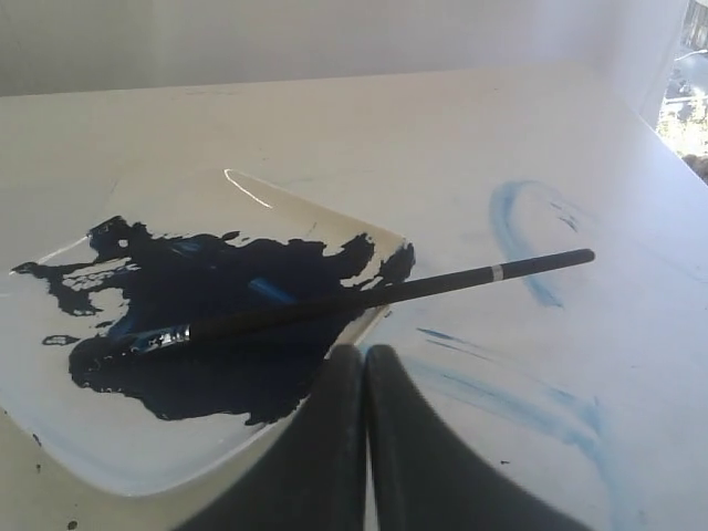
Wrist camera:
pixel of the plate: (66, 433)
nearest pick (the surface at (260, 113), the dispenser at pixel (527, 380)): not in the image
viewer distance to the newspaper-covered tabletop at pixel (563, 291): can't see any newspaper-covered tabletop
